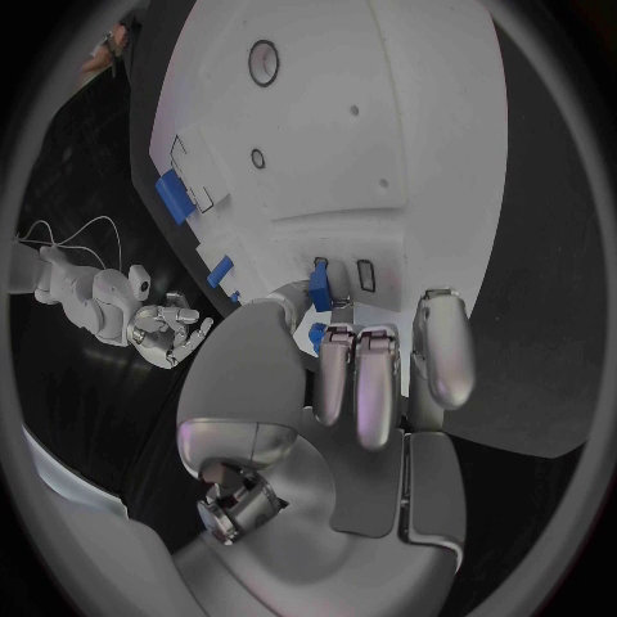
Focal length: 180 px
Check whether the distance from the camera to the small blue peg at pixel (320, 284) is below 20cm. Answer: yes
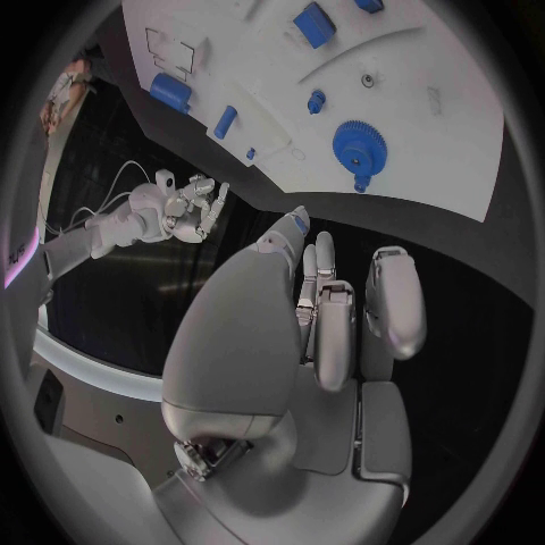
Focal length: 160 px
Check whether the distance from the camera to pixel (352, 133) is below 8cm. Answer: no
